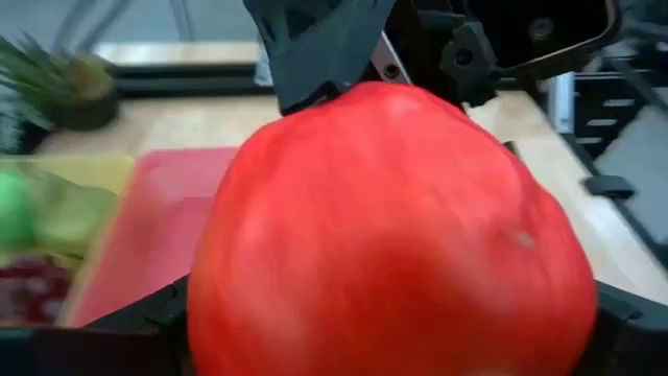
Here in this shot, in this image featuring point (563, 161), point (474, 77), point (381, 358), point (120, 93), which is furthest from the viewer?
point (120, 93)

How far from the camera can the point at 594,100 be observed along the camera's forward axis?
58.2cm

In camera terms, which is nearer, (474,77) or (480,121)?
(474,77)

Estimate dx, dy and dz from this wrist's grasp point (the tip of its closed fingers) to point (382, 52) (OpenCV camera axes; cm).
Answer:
(0.8, -7.3, 2.1)

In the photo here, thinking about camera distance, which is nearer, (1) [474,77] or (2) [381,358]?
(2) [381,358]

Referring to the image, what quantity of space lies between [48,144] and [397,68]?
0.511m

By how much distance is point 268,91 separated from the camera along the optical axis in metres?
0.525

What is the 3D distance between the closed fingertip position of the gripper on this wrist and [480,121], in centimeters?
45.9

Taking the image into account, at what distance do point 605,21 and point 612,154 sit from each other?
2.249ft

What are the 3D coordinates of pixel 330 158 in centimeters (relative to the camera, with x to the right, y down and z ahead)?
(-0.1, -0.6, 6.5)

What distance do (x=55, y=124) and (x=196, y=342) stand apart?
0.530 metres

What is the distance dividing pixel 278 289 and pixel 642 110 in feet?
2.597

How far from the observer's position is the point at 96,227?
12.14 inches

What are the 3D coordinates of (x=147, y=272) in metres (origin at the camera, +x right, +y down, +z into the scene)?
(-0.189, 0.080, 0.335)

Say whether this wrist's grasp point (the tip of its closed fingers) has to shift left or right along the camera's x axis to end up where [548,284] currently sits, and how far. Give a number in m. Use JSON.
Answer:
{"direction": "right", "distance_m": 0.026}

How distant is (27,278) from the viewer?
10.80 inches

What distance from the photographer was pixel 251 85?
51.9cm

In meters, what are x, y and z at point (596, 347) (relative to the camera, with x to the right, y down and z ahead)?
(0.048, 0.029, 0.062)

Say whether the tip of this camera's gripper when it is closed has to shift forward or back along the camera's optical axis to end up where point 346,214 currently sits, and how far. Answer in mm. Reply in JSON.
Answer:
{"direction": "back", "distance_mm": 50}

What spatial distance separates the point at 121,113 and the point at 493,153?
0.558 meters

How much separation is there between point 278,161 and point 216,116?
47.0 cm

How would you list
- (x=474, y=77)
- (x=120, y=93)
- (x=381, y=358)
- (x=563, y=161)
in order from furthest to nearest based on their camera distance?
1. (x=120, y=93)
2. (x=563, y=161)
3. (x=474, y=77)
4. (x=381, y=358)

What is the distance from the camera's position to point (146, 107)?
50.3 centimetres

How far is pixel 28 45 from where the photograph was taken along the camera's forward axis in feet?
1.273

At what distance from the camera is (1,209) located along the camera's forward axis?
0.303m

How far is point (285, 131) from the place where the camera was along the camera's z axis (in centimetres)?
7.1

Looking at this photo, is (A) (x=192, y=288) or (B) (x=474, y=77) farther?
(B) (x=474, y=77)
